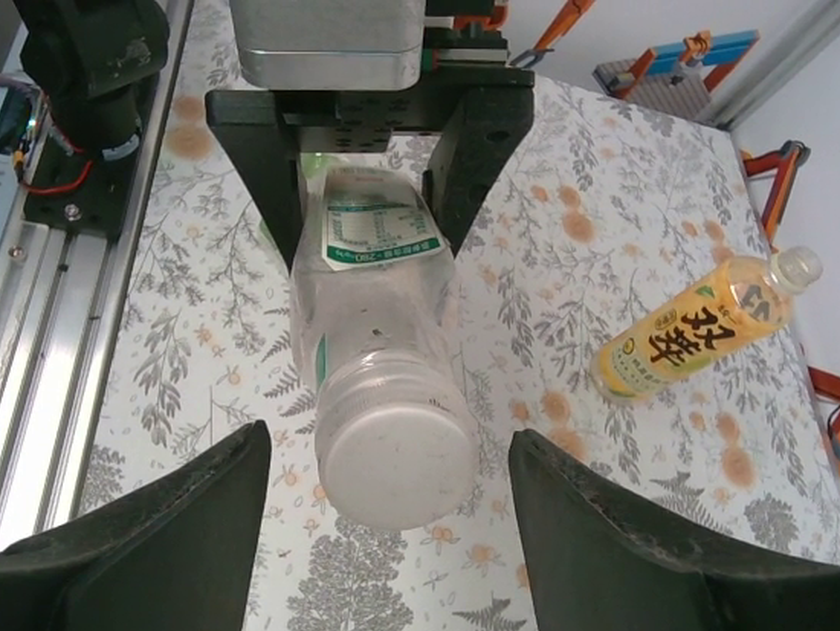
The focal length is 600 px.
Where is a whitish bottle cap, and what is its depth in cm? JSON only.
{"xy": [798, 266], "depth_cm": 40.4}
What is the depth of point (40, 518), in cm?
38.6
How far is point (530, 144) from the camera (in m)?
0.685
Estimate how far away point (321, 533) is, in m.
0.438
